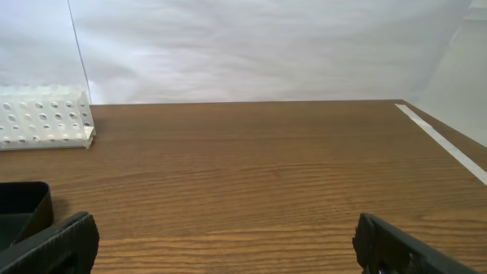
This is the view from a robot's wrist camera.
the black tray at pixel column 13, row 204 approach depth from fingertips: 0.14 m
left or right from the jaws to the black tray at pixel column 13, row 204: left
